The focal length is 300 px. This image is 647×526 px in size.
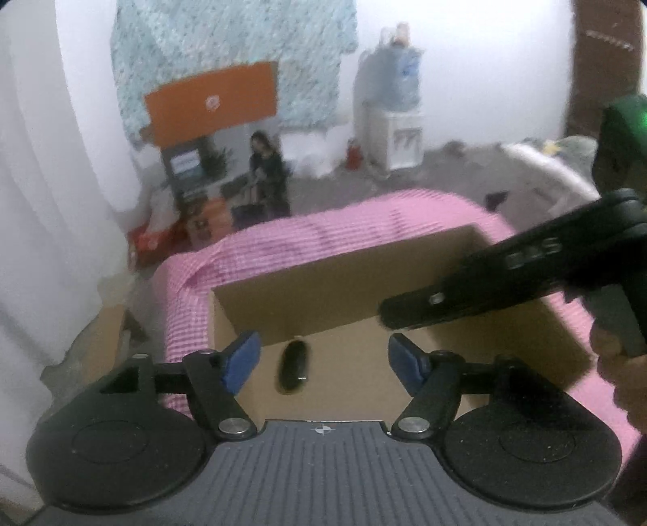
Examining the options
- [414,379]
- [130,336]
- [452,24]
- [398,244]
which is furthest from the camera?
[452,24]

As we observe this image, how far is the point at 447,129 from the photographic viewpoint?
1776 mm

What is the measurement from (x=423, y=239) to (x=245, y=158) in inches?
34.23

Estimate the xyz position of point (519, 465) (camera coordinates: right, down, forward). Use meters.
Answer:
(0.040, 0.040, 0.042)

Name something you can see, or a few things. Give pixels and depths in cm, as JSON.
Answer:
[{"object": "cardboard box", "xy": [323, 291], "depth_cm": 33.2}, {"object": "black key fob", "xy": [292, 365], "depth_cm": 32.2}]

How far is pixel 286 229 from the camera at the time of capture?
1.608 ft

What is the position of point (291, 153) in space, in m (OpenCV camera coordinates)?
(-0.189, -0.661, 1.674)

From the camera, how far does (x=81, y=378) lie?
2.527 ft

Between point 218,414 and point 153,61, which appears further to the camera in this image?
point 153,61

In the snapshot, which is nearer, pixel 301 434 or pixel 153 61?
pixel 301 434

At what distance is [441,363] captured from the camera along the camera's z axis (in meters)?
0.093

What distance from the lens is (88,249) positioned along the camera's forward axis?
3.504 feet

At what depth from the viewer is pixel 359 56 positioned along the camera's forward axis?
1392 mm

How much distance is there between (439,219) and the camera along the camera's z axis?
19.96 inches

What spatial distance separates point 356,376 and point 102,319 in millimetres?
852

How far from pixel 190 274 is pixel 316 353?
0.766 feet

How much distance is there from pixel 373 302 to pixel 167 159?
87.8 centimetres

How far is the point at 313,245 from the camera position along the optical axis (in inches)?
18.85
